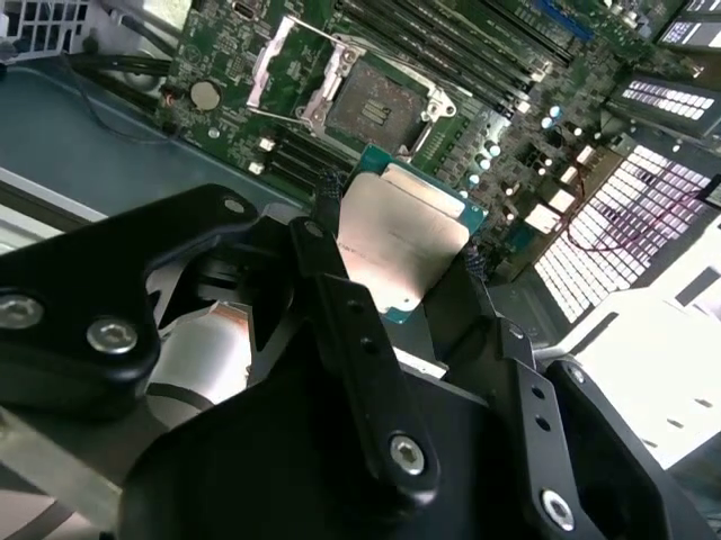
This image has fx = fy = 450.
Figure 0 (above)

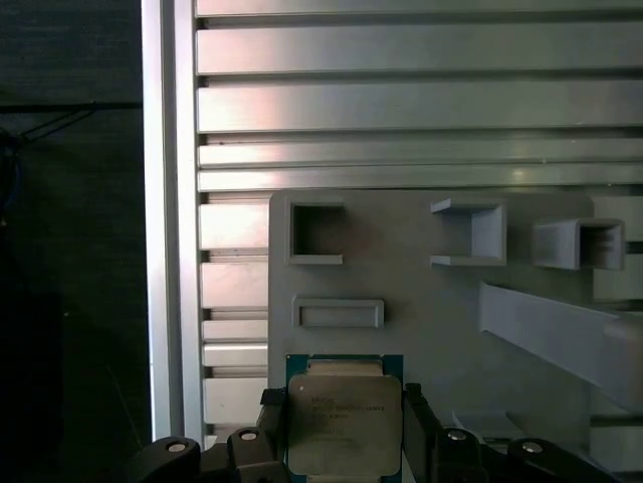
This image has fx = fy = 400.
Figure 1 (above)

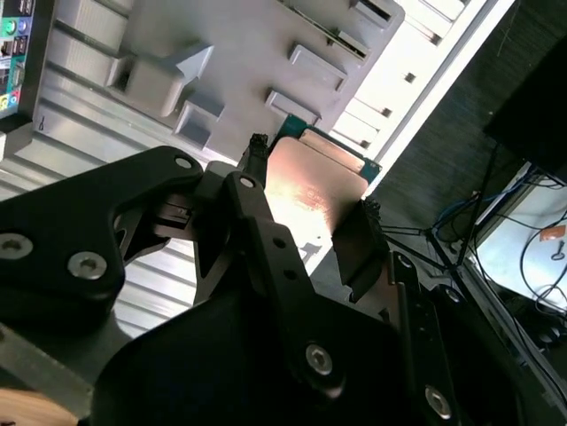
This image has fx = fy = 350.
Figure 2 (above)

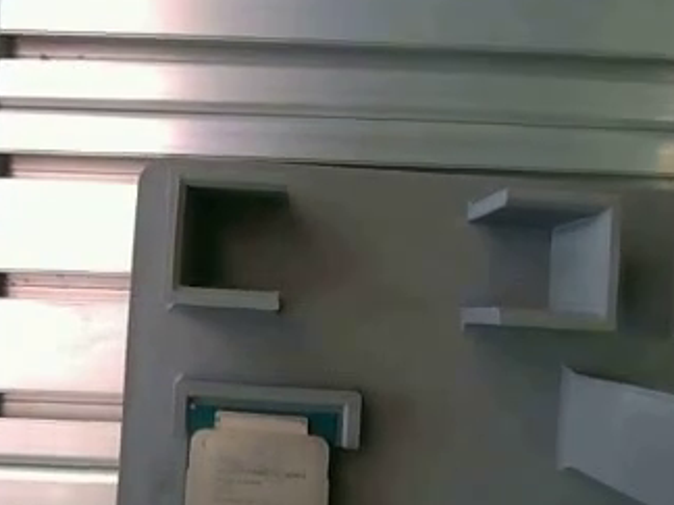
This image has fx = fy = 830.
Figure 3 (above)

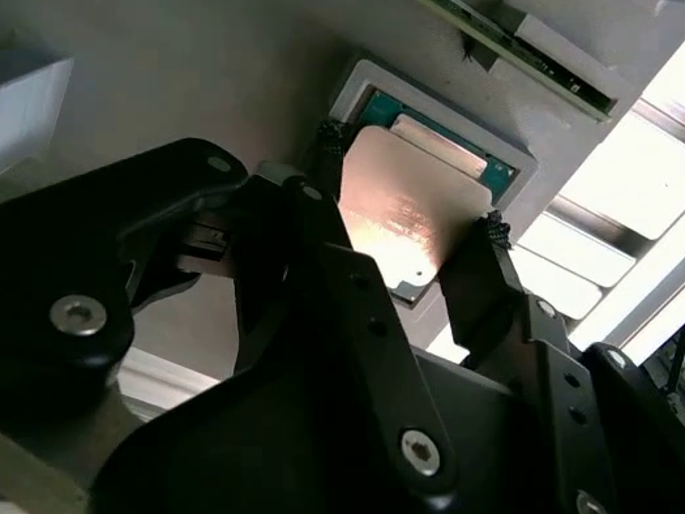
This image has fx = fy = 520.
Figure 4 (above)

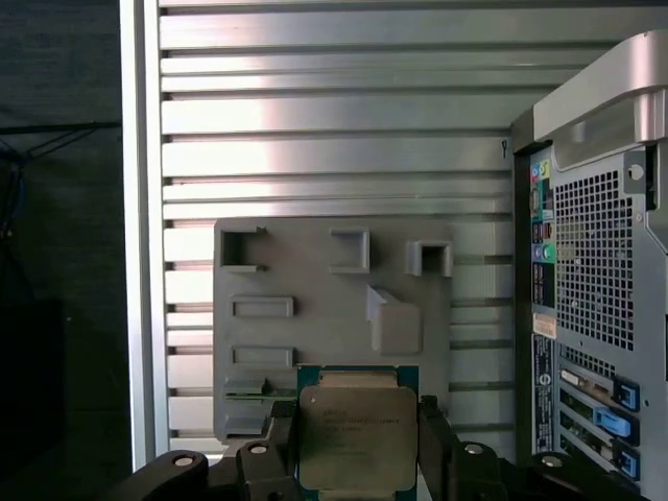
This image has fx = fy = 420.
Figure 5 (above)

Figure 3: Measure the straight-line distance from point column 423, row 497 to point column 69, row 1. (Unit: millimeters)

Around 201 mm.

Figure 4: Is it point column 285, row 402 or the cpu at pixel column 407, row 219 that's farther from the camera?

The cpu at pixel column 407, row 219.

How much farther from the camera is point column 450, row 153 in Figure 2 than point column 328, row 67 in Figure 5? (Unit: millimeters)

906 mm.

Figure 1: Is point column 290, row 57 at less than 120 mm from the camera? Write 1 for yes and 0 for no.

0

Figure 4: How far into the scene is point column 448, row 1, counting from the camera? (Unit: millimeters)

Around 115 mm.

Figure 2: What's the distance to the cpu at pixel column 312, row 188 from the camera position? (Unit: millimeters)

Around 143 mm.

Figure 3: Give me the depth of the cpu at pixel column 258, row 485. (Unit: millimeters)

Around 246 mm.

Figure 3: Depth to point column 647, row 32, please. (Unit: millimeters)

Around 290 mm.

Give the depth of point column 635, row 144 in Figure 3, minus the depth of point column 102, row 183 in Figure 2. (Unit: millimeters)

205 mm.

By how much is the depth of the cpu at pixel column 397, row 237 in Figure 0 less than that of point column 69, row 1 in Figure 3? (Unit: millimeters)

129 mm.

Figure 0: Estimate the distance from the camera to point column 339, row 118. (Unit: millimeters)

Around 330 mm.

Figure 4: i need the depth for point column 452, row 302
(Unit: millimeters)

Around 146 mm.

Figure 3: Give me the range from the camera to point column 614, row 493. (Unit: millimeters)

Around 274 mm.

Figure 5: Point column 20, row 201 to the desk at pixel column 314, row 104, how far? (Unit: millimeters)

Around 1256 mm.

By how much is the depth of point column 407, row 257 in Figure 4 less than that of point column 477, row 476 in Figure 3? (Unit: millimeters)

117 mm.

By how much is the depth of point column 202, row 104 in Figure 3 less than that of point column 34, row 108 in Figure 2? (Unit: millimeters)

74 mm.

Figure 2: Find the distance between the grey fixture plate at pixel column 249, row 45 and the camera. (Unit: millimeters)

Around 329 mm.

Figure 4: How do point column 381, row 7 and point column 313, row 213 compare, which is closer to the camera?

Point column 313, row 213.

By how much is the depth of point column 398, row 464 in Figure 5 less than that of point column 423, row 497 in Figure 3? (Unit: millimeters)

118 mm.

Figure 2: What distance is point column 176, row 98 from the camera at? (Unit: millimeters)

Around 222 mm.

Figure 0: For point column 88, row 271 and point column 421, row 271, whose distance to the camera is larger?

Point column 421, row 271.

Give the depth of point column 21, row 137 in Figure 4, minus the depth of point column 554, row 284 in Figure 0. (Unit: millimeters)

-175 mm.

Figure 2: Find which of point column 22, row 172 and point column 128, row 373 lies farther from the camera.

Point column 22, row 172.

